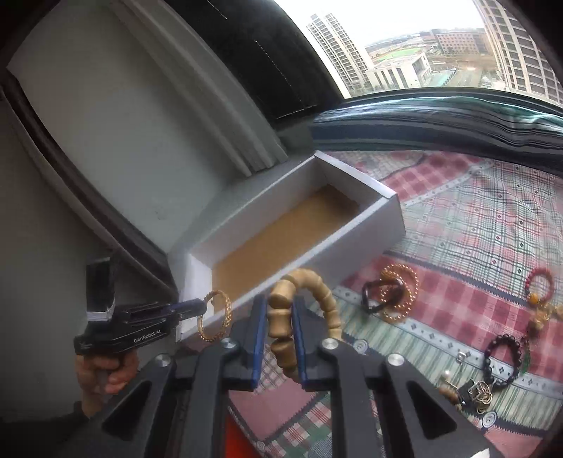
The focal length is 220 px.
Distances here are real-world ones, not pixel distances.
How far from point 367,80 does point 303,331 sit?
801mm

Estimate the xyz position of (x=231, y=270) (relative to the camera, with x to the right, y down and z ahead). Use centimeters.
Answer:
(-12.9, 7.4, 58.6)

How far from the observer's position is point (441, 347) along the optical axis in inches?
7.89

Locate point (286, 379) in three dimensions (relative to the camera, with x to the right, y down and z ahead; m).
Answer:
(0.015, 0.221, 0.301)

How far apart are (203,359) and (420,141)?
0.634 m

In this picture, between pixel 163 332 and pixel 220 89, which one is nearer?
pixel 163 332

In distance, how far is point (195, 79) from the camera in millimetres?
667

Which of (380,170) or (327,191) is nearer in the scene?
(380,170)

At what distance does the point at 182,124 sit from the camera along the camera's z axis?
0.923m

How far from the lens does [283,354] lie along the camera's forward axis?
0.113 m

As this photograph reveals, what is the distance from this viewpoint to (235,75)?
844 millimetres

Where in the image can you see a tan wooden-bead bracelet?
(282, 317)

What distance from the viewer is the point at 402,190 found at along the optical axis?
41.6cm

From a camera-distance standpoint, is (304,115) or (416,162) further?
(304,115)

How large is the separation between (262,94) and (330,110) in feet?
1.484

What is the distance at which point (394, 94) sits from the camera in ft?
1.569

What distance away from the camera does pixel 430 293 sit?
0.258 metres

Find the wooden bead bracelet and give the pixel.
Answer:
(306, 310)

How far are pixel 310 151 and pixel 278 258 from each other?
21.27 inches
